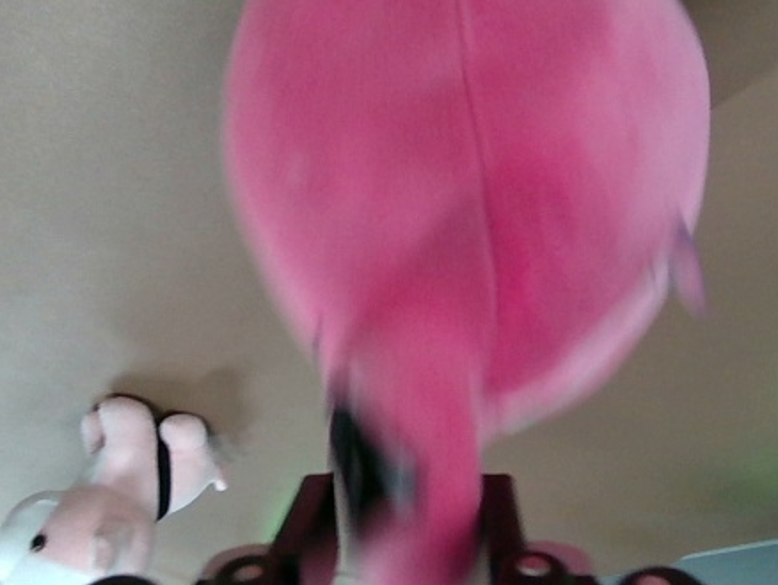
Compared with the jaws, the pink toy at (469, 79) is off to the right.
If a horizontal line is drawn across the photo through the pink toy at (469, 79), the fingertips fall below it.
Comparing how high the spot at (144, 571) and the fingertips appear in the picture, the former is lower.
